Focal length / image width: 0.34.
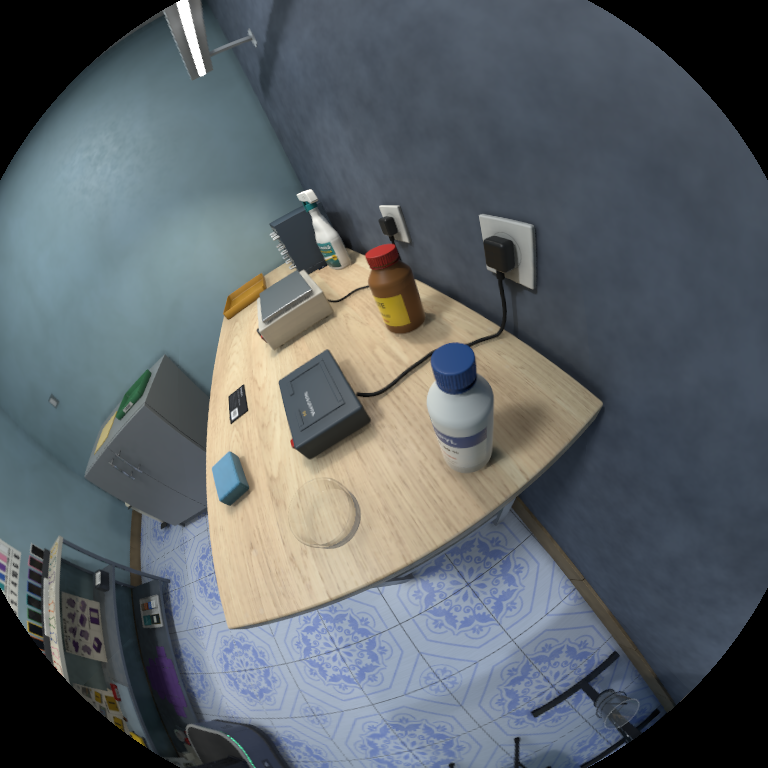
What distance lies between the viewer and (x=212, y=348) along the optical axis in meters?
1.171

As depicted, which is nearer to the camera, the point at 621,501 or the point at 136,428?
the point at 621,501

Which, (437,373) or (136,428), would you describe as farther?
(136,428)

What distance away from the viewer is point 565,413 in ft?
0.827

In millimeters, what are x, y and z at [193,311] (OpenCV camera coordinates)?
(-935, -356, 1015)

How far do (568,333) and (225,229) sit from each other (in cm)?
128.6

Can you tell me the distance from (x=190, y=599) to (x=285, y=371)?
5.584 ft

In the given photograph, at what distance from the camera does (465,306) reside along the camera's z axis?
43.2 cm

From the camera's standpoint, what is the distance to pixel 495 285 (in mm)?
344

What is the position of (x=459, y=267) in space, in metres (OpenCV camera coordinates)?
(0.127, -0.196, 0.399)

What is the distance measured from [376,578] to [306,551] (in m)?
0.090

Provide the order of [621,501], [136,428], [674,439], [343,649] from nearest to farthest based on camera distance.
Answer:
[674,439] → [621,501] → [343,649] → [136,428]

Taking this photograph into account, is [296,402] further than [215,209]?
No

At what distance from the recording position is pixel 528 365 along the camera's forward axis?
31.2cm

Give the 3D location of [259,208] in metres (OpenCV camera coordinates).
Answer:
(-0.558, -0.786, 0.897)

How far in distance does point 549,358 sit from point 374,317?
12.72 inches

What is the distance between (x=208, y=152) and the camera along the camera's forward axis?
615 mm

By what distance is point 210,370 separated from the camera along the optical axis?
1.230 m

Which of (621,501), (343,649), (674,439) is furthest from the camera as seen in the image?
(343,649)

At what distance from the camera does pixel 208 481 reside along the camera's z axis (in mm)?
365

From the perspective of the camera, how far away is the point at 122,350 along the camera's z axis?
882 millimetres

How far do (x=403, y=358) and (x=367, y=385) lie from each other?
69mm

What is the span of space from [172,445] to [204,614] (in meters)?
1.032
